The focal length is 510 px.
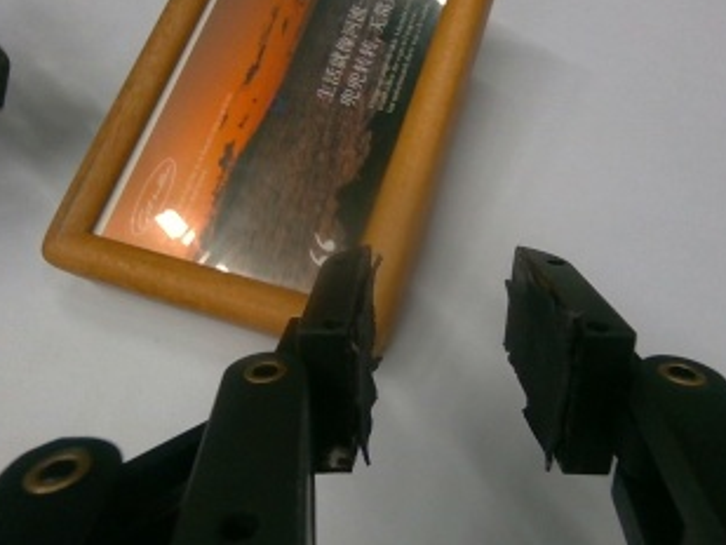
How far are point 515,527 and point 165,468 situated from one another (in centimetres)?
10.4

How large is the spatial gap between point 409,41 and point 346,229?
0.07 metres

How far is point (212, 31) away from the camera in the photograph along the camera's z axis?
7.69 inches

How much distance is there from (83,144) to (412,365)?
0.18m

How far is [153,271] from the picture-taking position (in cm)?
16.4

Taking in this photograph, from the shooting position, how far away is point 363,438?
8.1 centimetres

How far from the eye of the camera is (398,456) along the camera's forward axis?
147 millimetres

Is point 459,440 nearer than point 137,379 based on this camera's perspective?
Yes

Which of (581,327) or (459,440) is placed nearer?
(581,327)

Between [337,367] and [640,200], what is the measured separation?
159 mm

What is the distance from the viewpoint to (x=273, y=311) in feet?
0.50

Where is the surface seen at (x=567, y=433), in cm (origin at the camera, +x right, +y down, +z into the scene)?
(3.1, 2.5, 7.7)

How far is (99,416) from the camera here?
16.3 cm

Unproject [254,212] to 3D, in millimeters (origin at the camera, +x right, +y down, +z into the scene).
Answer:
(-35, -20, 168)

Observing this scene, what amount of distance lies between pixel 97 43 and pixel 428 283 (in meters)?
0.22

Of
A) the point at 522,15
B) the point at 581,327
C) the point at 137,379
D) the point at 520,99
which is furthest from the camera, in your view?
the point at 522,15

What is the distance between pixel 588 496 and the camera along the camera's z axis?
0.14m

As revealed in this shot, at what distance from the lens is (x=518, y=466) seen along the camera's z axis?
5.61 inches

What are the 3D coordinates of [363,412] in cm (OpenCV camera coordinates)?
(0.0, 2.2, 8.2)

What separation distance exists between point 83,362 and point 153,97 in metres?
0.10

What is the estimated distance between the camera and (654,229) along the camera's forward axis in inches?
7.02

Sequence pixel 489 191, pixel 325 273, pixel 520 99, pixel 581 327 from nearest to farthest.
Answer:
1. pixel 581 327
2. pixel 325 273
3. pixel 489 191
4. pixel 520 99

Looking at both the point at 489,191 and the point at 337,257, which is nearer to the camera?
the point at 337,257
